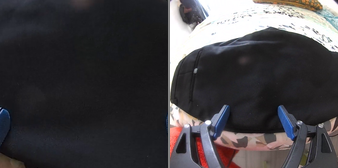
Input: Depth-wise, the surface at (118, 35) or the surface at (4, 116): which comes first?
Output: surface at (4, 116)
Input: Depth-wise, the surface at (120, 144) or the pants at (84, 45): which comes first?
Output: surface at (120, 144)
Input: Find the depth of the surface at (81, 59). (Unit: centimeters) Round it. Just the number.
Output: 13
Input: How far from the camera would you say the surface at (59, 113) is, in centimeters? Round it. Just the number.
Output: 11
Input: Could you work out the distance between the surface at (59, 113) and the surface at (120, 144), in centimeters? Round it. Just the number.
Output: 4
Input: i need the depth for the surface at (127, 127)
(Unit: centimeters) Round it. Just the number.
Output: 11
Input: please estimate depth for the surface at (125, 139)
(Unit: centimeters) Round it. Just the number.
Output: 11
